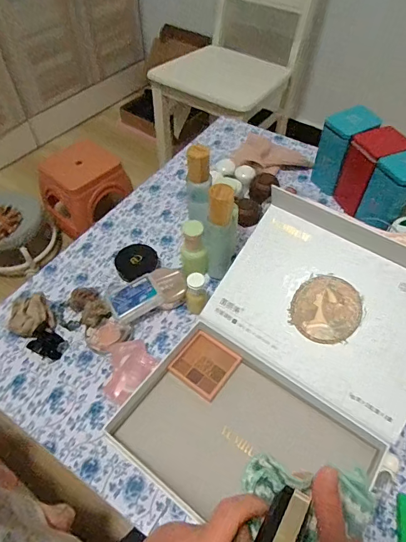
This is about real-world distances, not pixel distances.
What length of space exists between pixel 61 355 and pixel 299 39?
56.05 inches

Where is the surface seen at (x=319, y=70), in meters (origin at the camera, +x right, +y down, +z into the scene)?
(0.499, -0.856, 1.637)

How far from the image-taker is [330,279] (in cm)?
51.4

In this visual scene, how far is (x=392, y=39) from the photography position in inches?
65.70

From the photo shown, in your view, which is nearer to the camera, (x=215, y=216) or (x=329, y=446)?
(x=215, y=216)

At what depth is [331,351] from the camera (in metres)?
0.487

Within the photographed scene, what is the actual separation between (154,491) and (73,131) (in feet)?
6.048

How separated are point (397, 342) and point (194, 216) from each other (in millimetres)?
351

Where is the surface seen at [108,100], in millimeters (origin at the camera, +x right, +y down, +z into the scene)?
(-493, -884, 1990)

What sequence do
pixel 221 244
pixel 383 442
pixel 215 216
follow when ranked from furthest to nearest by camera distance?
pixel 221 244
pixel 215 216
pixel 383 442

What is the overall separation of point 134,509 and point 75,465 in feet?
0.295

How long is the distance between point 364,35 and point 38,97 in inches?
55.64

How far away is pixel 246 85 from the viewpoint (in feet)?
5.044

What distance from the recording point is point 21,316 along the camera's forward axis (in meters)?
0.566

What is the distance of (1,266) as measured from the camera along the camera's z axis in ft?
4.285

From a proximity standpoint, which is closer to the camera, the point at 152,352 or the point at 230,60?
the point at 152,352

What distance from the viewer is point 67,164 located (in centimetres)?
133.7

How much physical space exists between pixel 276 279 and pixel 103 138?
5.817 feet

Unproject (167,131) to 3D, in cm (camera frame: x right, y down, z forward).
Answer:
(-14.7, -57.2, 156.4)

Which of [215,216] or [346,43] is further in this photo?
[346,43]

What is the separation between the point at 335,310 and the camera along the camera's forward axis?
0.500 metres

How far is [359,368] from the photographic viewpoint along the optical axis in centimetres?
47.3

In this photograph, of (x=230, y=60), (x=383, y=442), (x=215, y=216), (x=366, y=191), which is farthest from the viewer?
(x=230, y=60)
